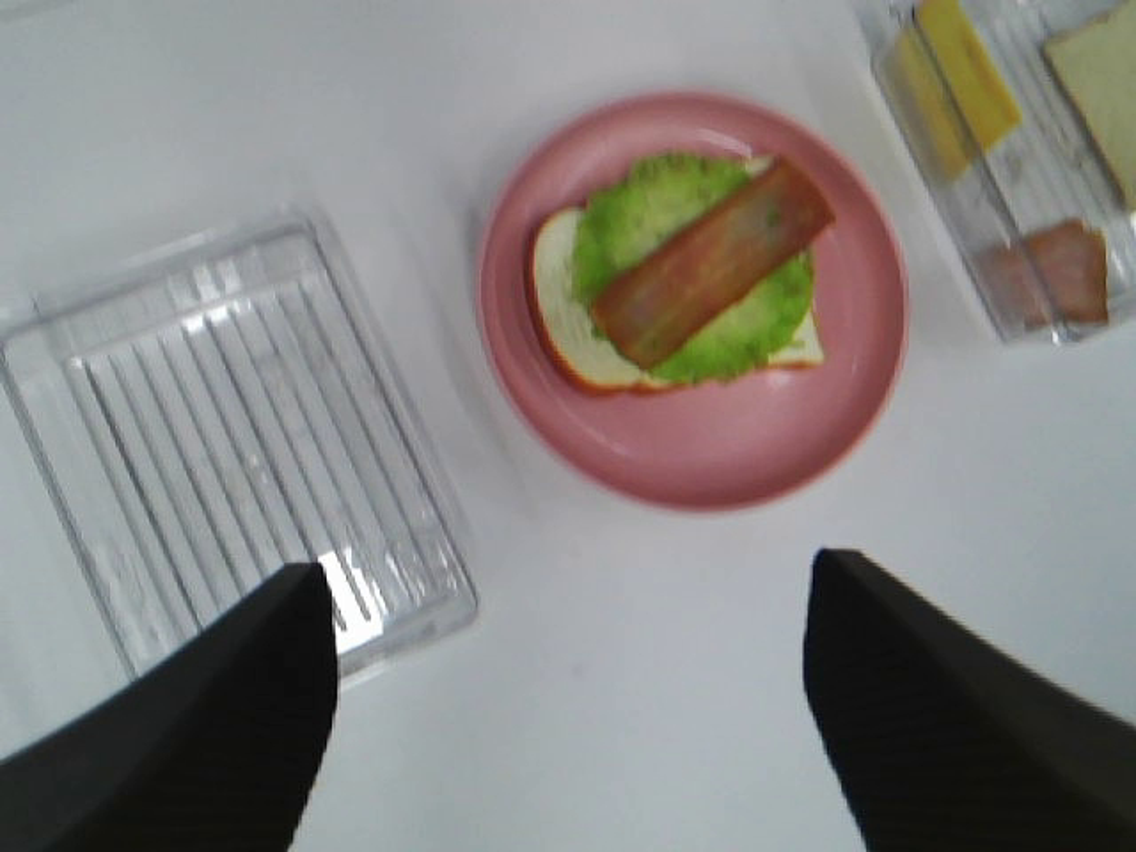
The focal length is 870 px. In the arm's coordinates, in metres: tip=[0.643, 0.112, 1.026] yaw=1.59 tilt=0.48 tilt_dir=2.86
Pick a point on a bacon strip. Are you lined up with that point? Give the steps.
Bacon strip: at (648, 311)
Going straight down, the gripper lands at: (454, 512)
Gap right in the image: about 0.086 m
Gap up in the image: about 0.094 m
Image right, in the arm's axes = (cos(yaw), sin(yaw)) = (cos(1.59), sin(1.59)) = (-0.019, 1.000)
Image up, in the arm's axes = (-sin(yaw), cos(yaw)) = (-1.000, -0.019)
Move = gap right * image right + gap up * image up = 0.086 * (-0.019, 1.000) + 0.094 * (-1.000, -0.019) = (-0.096, 0.084) m
Target = tip + move = (0.643, 0.112) + (-0.096, 0.084) = (0.547, 0.196) m
Distance to move = sqrt((-0.096)^2 + 0.084^2) = 0.128 m
Lined up (within 0.02 m)? 0.128 >= 0.02, so no
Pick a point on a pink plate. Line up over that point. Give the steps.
Pink plate: at (739, 442)
Going straight down, the gripper lands at: (454, 512)
Gap right in the image: about 0.139 m
Gap up in the image: about 0.035 m
Image right, in the arm's axes = (cos(yaw), sin(yaw)) = (cos(1.59), sin(1.59)) = (-0.019, 1.000)
Image up, in the arm's axes = (-sin(yaw), cos(yaw)) = (-1.000, -0.019)
Move = gap right * image right + gap up * image up = 0.139 * (-0.019, 1.000) + 0.035 * (-1.000, -0.019) = (-0.038, 0.138) m
Target = tip + move = (0.643, 0.112) + (-0.038, 0.138) = (0.605, 0.250) m
Distance to move = sqrt((-0.038)^2 + 0.138^2) = 0.143 m
Already lined up (within 0.02 m)? 0.143 >= 0.02, so no
